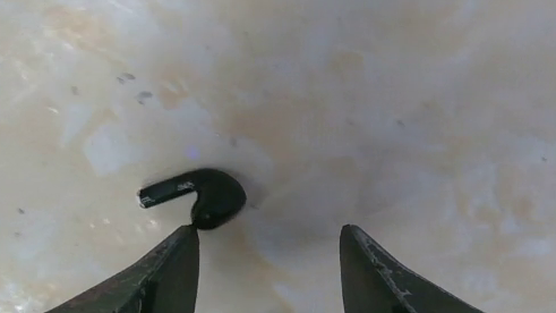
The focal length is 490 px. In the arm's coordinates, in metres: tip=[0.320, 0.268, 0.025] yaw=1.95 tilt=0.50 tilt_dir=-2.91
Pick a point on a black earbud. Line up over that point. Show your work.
Black earbud: pixel (220, 202)
Going straight down, the gripper lands at: (267, 222)
Error right in the image: about -0.015 m
Error up in the image: about 0.009 m
Image right, in the arm's axes = (cos(yaw), sin(yaw)) = (cos(1.95), sin(1.95)) = (-0.370, 0.929)
Image up, in the arm's axes = (-sin(yaw), cos(yaw)) = (-0.929, -0.370)
Move = error right * image right + error up * image up = -0.015 * (-0.370, 0.929) + 0.009 * (-0.929, -0.370) = (-0.003, -0.017) m
Goal = tip + move = (0.320, 0.268) + (-0.003, -0.017) = (0.317, 0.251) m
Distance to move = sqrt((-0.003)^2 + (-0.017)^2) = 0.017 m
Lined up to begin with (within 0.02 m)? 0.017 < 0.02, so yes
